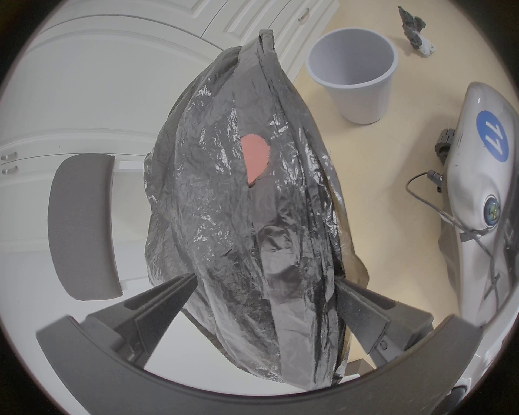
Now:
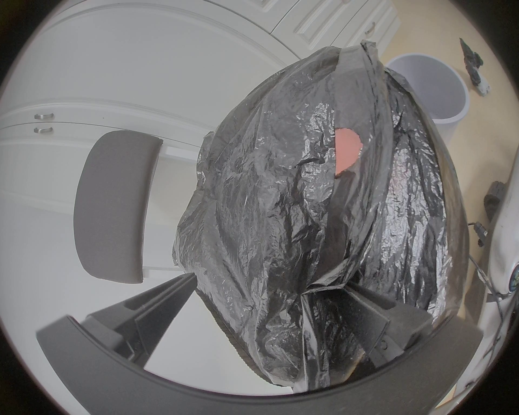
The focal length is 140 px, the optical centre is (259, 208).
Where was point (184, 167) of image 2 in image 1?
[138, 180]
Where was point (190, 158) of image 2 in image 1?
[142, 168]
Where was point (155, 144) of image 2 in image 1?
[108, 161]
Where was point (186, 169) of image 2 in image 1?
[142, 179]
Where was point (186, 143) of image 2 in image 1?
[138, 155]
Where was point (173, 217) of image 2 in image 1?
[141, 230]
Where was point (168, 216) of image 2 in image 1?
[136, 230]
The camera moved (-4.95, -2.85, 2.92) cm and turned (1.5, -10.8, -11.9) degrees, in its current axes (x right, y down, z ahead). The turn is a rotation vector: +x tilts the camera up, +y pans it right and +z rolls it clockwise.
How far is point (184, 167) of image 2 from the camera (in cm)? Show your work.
Match in image 1: (138, 180)
Lens distortion: too large to triangulate
Depth ≈ 41.7 cm
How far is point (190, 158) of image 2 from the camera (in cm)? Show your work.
Match in image 1: (142, 168)
Lens distortion: too large to triangulate
Depth ≈ 35.5 cm
